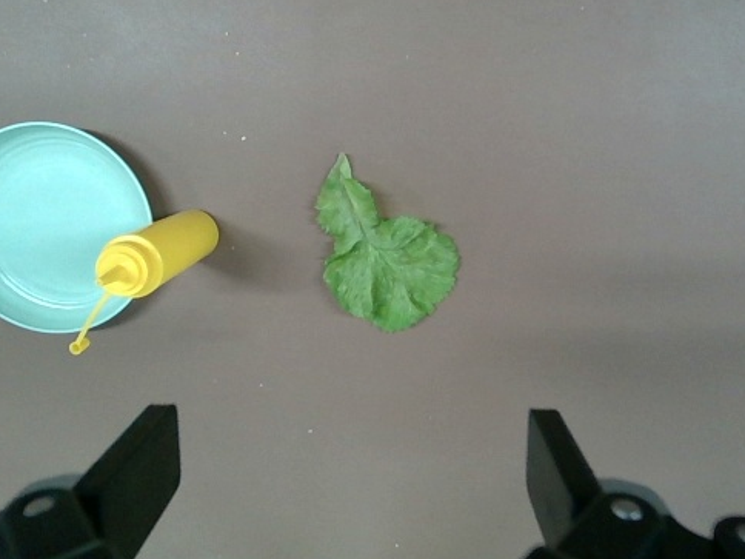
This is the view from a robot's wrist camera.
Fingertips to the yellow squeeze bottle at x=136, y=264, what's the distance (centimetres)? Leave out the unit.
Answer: 30.7
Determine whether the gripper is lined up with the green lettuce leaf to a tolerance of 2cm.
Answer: No
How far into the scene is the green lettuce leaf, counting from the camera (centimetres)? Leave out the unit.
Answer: 55.5
